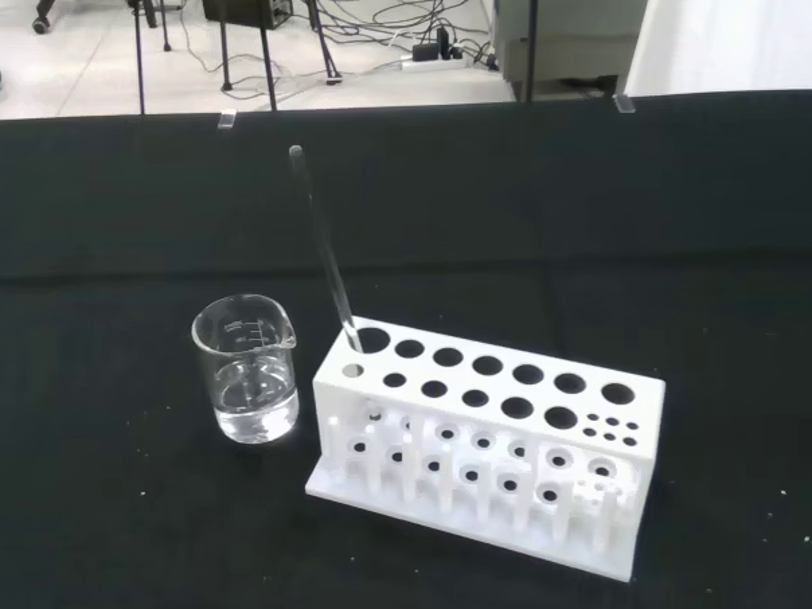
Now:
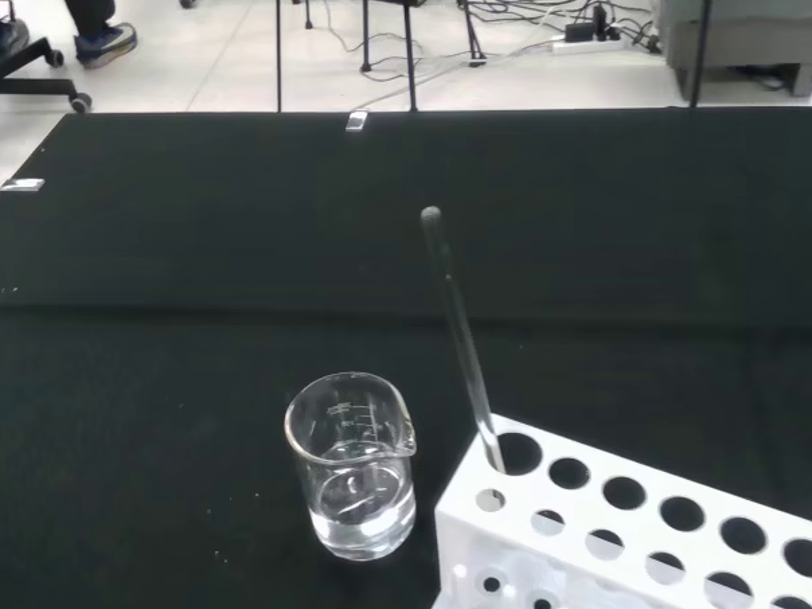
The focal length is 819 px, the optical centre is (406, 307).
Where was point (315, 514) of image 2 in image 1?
[220, 413]
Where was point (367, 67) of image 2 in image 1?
[228, 87]
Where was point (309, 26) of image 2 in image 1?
[168, 48]
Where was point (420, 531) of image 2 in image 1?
[303, 422]
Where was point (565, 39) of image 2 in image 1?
[413, 59]
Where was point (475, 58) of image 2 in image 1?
[331, 77]
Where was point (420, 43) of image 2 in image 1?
[278, 64]
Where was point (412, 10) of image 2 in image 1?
[268, 32]
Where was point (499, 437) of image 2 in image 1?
[358, 331]
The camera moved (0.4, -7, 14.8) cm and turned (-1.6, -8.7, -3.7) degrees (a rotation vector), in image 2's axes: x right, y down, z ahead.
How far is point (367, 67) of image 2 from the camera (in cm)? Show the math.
Match in image 1: (228, 87)
Lens distortion: small
Corrected for the turn = (228, 87) rotated by (1.6, 8.7, 3.7) degrees = (369, 60)
Disparity in y = 60 − 67 = -7 px, too small to triangulate
Depth by eye ≈ 263.3 cm
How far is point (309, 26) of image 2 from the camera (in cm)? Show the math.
Match in image 1: (168, 48)
Lens distortion: small
Corrected for the turn = (168, 48) rotated by (1.6, 8.7, 3.7) degrees = (314, 20)
Disparity in y = 20 − 26 = -6 px, too small to triangulate
Depth by eye ≈ 289.9 cm
